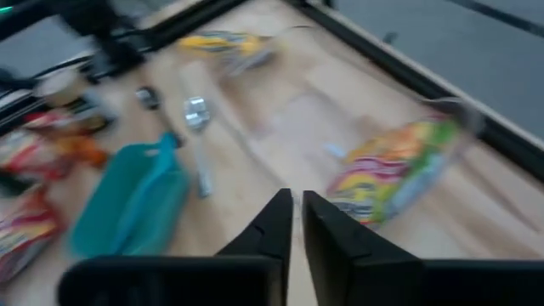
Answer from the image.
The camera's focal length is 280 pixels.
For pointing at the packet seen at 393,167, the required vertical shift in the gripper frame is down.
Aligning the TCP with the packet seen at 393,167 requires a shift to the right.
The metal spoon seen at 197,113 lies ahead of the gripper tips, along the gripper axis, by 35.0 centimeters.
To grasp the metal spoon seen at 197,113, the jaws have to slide left.
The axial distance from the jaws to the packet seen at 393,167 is 11.0 centimeters.
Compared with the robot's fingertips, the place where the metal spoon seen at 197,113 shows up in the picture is higher.
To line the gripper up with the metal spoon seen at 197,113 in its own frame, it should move 13.4 centimeters to the left and 4.0 centimeters down.
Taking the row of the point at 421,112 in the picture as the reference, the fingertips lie below it.
